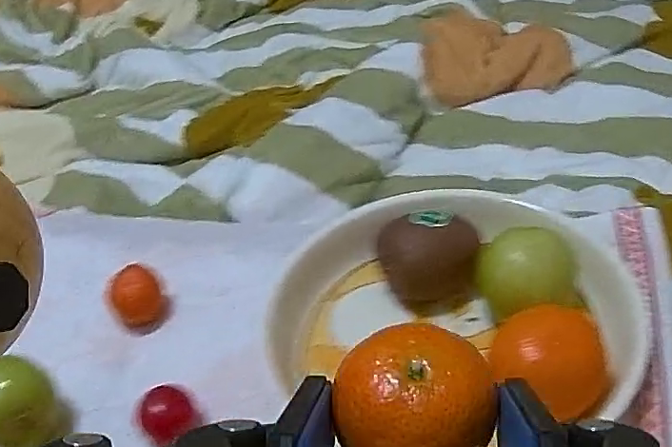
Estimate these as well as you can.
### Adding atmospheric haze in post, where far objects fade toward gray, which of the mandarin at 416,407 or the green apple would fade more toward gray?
the green apple

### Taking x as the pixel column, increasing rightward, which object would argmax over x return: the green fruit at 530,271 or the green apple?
the green fruit

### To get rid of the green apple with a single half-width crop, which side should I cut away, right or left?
left

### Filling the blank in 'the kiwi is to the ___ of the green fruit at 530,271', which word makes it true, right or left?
left

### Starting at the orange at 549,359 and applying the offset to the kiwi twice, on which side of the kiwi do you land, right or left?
left

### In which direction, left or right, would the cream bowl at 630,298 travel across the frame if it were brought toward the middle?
left

